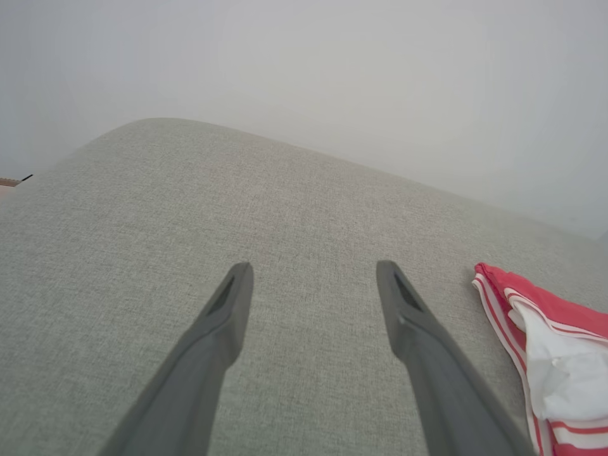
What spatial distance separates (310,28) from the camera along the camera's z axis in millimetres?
467

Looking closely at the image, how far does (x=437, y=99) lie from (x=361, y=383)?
0.49 m

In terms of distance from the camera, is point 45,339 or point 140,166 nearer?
point 45,339

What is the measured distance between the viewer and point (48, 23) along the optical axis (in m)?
0.49

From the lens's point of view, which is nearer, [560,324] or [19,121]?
[560,324]

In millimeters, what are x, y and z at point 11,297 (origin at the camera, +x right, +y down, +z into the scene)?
(-177, 43, 188)

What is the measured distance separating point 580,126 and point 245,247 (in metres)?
0.63

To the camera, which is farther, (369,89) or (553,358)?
(369,89)

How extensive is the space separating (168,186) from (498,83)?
1.738ft

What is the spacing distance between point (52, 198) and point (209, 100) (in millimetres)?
355

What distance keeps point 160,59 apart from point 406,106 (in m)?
0.42

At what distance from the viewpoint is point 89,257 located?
0.711ft

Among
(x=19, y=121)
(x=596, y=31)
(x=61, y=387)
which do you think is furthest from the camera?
(x=19, y=121)

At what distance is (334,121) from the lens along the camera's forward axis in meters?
0.55

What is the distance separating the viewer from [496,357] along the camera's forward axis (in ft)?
0.71

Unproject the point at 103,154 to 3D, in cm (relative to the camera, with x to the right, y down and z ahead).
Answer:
(-20.5, -7.6, 31.9)

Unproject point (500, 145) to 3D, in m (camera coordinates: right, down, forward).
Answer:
(0.361, -0.151, 0.545)

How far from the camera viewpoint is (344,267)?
0.826 feet

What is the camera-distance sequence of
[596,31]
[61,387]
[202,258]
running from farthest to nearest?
[596,31] → [202,258] → [61,387]

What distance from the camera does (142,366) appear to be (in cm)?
17.5

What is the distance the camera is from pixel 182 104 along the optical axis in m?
0.55

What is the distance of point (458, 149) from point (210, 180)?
0.46m

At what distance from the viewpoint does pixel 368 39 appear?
468mm
